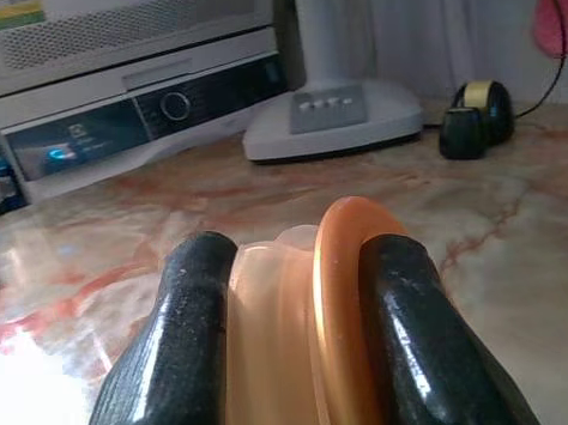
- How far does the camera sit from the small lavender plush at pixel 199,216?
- No small lavender plush in view
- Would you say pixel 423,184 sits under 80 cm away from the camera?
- Yes
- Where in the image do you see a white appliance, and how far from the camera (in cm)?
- 128,67, 79.7 cm
